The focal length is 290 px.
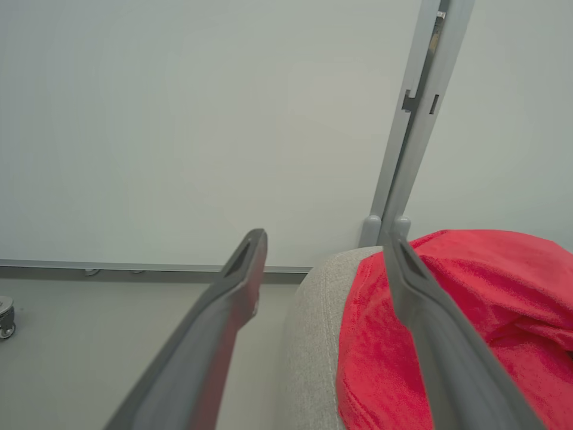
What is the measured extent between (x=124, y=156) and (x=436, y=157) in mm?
595

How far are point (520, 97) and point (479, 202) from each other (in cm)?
22.7

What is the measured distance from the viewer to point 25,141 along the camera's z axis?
53.7 cm

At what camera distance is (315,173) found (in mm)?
580

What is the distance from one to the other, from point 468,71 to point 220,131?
44.8 cm

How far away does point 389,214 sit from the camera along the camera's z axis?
0.634 meters

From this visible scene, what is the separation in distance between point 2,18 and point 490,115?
813 millimetres

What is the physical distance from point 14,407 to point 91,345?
0.140 meters

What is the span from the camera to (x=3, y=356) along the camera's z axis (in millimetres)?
573

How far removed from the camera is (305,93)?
0.501 m

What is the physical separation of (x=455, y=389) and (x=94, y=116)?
24.30 inches

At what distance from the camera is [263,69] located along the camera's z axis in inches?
18.90

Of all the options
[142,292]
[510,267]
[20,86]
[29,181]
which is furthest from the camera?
[142,292]

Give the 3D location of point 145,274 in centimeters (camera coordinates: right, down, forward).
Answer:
(-35.2, 15.1, 77.0)

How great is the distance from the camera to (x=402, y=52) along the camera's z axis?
468 millimetres

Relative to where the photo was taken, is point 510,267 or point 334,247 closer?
point 510,267

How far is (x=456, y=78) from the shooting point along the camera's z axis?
48.5 centimetres

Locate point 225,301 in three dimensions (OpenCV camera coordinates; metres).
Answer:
(-0.016, 0.024, 0.082)

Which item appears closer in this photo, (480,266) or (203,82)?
(480,266)

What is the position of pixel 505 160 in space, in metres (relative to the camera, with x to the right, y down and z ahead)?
(0.455, -0.113, 0.565)

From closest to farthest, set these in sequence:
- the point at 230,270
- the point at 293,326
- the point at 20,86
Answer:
the point at 230,270, the point at 293,326, the point at 20,86

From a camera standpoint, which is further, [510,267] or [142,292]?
[142,292]

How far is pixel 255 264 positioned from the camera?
0.099 m
